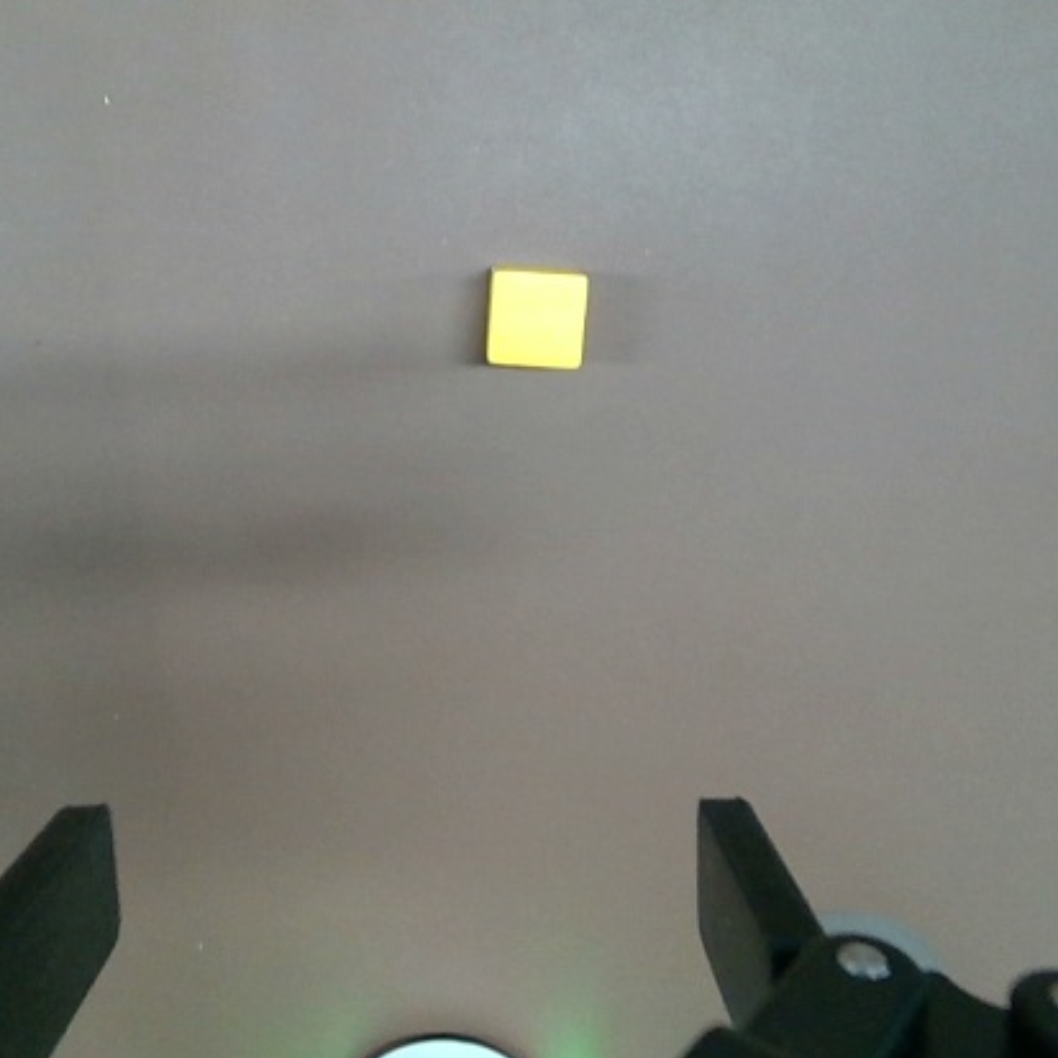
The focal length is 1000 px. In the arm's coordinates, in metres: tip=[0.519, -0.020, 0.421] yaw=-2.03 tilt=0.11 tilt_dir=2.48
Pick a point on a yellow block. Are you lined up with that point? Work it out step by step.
Yellow block: pixel (536, 306)
Where the gripper would land: (463, 395)
Gap right in the image ≈ 0.041 m
Gap up in the image ≈ 0.055 m
Image right, in the arm's axes = (cos(yaw), sin(yaw)) = (cos(-2.03), sin(-2.03)) = (-0.443, -0.896)
Image up, in the arm's axes = (-sin(yaw), cos(yaw)) = (0.896, -0.443)
Move = gap right × image right + gap up × image up = 0.041 × (-0.443, -0.896) + 0.055 × (0.896, -0.443) = (0.031, -0.061) m
Goal = tip + move = (0.519, -0.020) + (0.031, -0.061) = (0.550, -0.081) m
Distance to move = √(0.031² + (-0.061)²) = 0.068 m
Lined up (within 0.02 m)? 0.068 ≥ 0.02, so no
